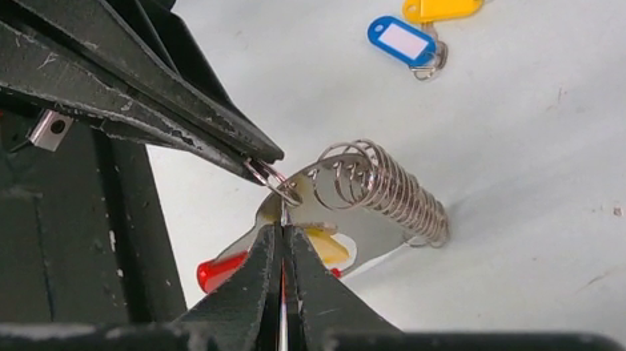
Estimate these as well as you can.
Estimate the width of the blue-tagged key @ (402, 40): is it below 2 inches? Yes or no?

yes

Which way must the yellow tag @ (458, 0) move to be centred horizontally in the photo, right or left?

left

